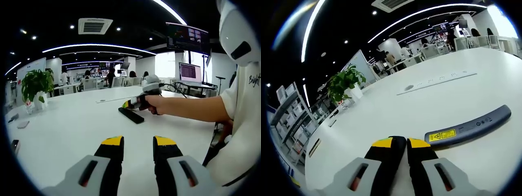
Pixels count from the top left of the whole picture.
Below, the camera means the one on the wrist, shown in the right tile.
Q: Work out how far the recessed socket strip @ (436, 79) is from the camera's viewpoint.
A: 0.266 metres
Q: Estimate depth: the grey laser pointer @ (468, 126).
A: 0.076 metres
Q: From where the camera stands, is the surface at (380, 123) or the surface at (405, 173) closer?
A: The surface at (405, 173)
